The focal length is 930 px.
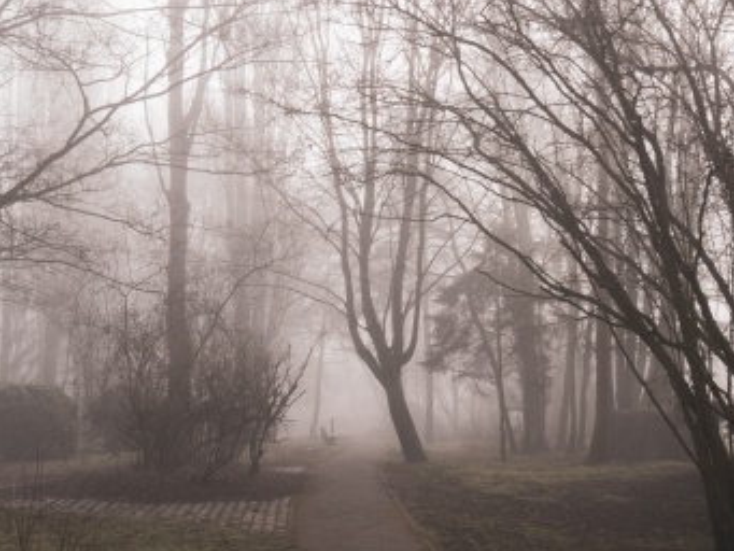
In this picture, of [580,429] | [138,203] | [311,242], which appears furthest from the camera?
[138,203]

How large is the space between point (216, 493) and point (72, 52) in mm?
5639

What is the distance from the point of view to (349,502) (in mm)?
10944

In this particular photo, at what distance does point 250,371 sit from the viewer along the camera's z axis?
13.4 meters

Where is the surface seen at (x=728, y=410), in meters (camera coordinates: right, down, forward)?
(2.74, 1.02, 7.05)

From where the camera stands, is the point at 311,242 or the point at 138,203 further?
the point at 138,203

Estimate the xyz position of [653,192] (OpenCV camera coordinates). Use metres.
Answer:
(2.15, -0.62, 6.95)

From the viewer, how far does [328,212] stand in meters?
24.5

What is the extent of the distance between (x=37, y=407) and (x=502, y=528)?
12320 mm

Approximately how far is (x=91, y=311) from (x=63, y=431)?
9.45 feet

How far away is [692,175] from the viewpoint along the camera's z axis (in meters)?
8.02

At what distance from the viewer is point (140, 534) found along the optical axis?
836 cm

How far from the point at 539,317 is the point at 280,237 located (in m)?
6.01

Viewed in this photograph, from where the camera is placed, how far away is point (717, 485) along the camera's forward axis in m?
7.33

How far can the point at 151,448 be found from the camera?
41.8 feet

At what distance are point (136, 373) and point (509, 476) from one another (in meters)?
5.68

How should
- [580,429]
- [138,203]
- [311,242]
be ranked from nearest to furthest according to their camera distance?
[580,429] → [311,242] → [138,203]

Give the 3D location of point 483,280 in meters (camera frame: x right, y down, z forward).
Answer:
(2.55, 0.11, 20.36)

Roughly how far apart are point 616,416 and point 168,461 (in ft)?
30.5

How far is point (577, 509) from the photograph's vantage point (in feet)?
34.4

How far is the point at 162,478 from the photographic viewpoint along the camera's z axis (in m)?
12.2

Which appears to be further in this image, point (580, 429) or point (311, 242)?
point (311, 242)
